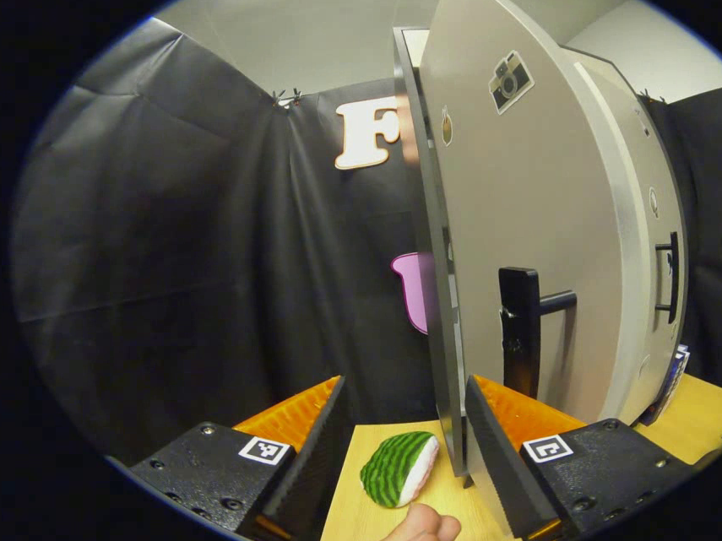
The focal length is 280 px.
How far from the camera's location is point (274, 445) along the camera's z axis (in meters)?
0.069

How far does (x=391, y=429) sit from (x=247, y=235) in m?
0.729

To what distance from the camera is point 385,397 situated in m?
0.839

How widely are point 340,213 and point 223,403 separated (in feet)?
2.141

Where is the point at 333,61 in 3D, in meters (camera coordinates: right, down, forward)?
(-0.170, -0.971, 0.788)

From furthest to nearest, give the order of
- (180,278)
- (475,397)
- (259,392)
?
(259,392) → (180,278) → (475,397)

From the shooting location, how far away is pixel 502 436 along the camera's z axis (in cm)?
7.1

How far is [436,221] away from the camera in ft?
0.964

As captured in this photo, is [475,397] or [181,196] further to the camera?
[181,196]

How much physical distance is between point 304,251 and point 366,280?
8.66 inches

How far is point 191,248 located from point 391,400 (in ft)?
2.629

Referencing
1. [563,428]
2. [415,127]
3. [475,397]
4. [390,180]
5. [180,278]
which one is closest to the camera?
[563,428]

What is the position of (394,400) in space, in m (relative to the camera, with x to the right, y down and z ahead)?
(0.099, 0.515, 0.834)

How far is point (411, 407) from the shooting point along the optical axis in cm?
82.6

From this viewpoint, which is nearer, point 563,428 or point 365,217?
point 563,428

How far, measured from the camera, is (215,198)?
49.6cm

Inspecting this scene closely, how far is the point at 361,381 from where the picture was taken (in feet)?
2.777

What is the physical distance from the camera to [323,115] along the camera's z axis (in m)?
0.788

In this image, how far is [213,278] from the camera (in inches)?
18.60

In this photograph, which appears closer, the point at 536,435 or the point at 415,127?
the point at 536,435

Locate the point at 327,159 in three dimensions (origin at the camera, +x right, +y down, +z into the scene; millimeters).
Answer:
(-121, -402, 798)

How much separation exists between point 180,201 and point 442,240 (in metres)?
0.446

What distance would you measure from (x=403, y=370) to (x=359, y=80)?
1.196m
